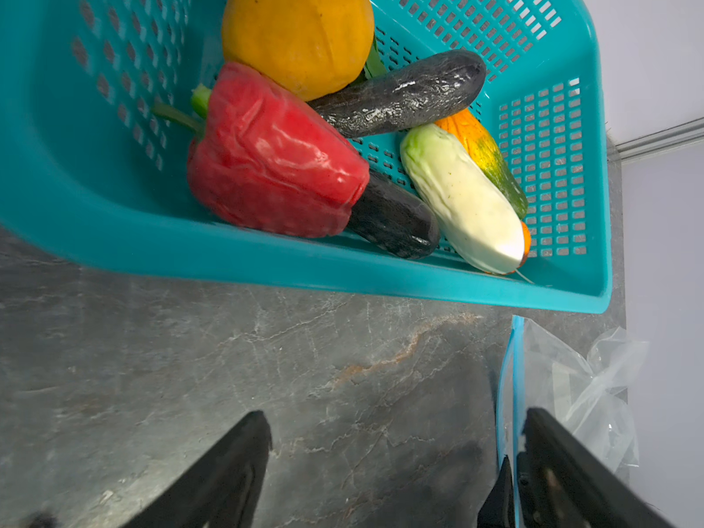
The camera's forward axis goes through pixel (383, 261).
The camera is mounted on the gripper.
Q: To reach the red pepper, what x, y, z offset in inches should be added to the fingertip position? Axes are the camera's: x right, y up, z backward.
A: (-1.7, 3.2, -0.9)
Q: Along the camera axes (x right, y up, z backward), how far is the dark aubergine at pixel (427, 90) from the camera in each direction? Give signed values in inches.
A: (1.0, 4.3, -8.0)
